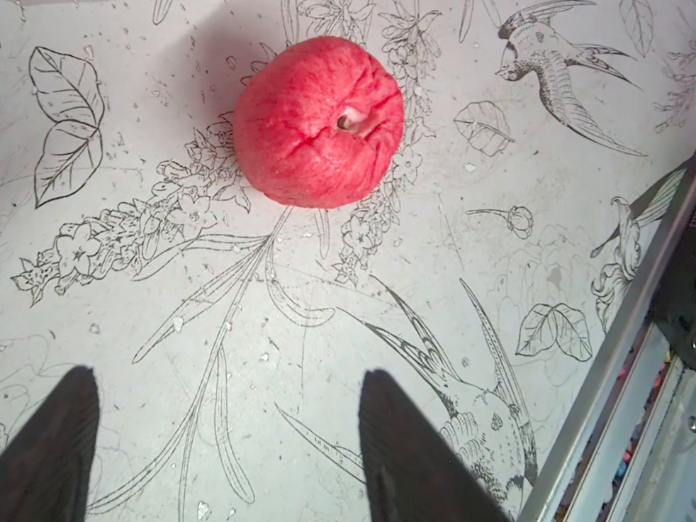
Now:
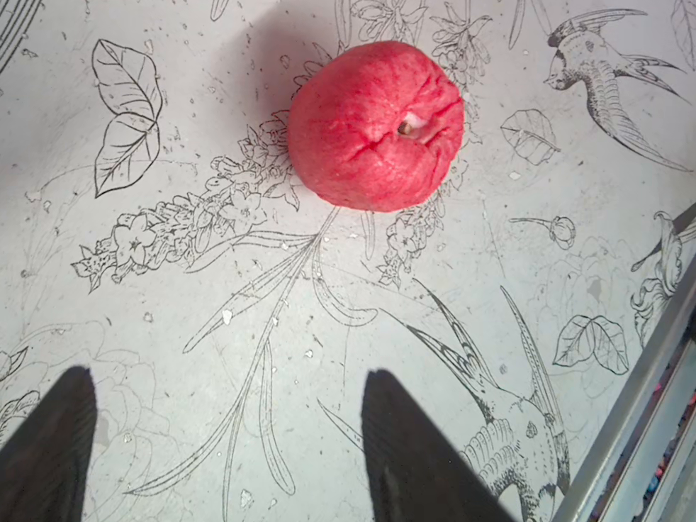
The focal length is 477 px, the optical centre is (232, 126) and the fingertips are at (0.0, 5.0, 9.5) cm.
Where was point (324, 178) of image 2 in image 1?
[266, 176]
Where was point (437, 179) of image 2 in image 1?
[379, 173]
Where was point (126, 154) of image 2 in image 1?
[67, 163]
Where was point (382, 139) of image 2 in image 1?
[318, 134]
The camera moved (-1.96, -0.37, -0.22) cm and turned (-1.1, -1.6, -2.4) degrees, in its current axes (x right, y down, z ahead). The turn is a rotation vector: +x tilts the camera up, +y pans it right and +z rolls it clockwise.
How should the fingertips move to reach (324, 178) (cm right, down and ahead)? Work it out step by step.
Same point in image 1: (266, 176)
Lens distortion: small
Corrected for the turn = (266, 176) rotated by (1.1, 1.6, 2.4) degrees = (277, 169)
Shift in x = 277 − 324 = -47 px
Pixels from centre = 277 − 232 = 45 px
Depth = (focal length × move right − pixels from centre × move ahead) / shift = (477 × (-1.96) − 45 × (-0.22)) / (-47) = (-934.92 − (-9.9)) / (-47) = -925.02 / (-47) = 19.7 cm
Right of the camera = (x − centre x) × depth / focal length = (324 − 232) × 19.7 / 477 = 3.8 cm
Down from the camera = (y − centre y) × depth / focal length = (178 − 126) × 19.7 / 477 = 2.1 cm
Offset = (right, down, depth) − fingertips = (3.8, 2.1, 19.7) − (0.0, 5.0, 9.5) = (3.8, -2.9, 10.2) cm
Would the fingertips close on that exact spot? no
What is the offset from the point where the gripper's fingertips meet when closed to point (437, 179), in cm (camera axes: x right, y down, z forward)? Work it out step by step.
Same point in image 1: (379, 173)
Lens distortion: small
Corrected for the turn = (379, 173) rotated by (1.1, 1.6, 2.4) degrees = (391, 171)
Shift in x = 391 − 437 = -46 px
Pixels from centre = 391 − 232 = 159 px
Depth = (focal length × move right − pixels from centre × move ahead) / shift = (477 × (-1.96) − 159 × (-0.22)) / (-46) = (-934.92 − (-34.98)) / (-46) = -899.94 / (-46) = 19.6 cm
Right of the camera ≈ 8.4 cm
Down from the camera ≈ 2.0 cm
Offset = (right, down, depth) − fingertips = (8.4, 2.0, 19.6) − (0.0, 5.0, 9.5) = (8.4, -3.0, 10.1) cm
Would the fingertips close on that exact spot? no
